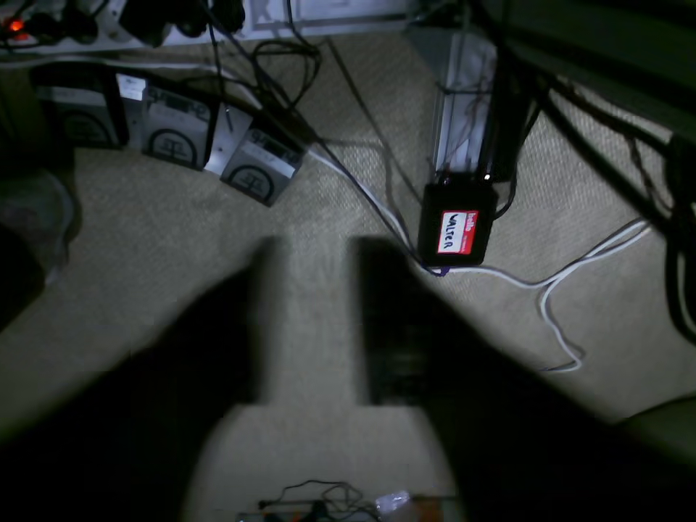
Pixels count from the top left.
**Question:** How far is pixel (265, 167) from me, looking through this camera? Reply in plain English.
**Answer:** It's roughly 0.577 m from the lens.

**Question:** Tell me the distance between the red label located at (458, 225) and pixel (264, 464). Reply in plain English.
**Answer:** Close to 0.941 m.

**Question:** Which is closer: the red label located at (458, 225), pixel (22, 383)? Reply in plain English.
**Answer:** The red label located at (458, 225) is nearer.

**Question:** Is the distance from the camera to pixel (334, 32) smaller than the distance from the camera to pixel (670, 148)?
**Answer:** yes

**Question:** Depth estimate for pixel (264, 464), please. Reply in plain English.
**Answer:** Roughly 1.133 m from the viewpoint.

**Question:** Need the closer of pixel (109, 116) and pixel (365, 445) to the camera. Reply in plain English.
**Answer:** pixel (109, 116)

